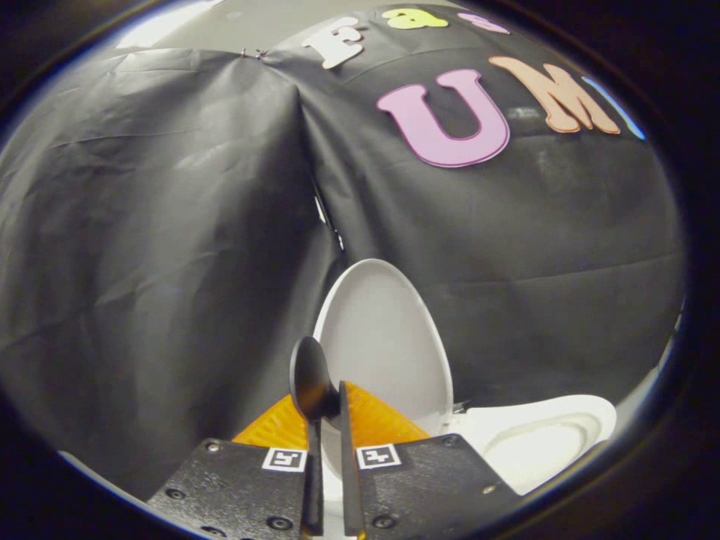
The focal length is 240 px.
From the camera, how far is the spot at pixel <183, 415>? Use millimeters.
212mm
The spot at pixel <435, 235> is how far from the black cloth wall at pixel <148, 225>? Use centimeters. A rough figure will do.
57cm
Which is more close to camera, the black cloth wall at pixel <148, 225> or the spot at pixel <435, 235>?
The black cloth wall at pixel <148, 225>
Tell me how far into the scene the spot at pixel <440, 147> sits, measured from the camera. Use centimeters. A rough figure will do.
45cm
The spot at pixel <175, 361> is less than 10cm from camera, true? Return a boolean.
False
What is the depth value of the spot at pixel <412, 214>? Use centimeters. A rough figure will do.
53cm
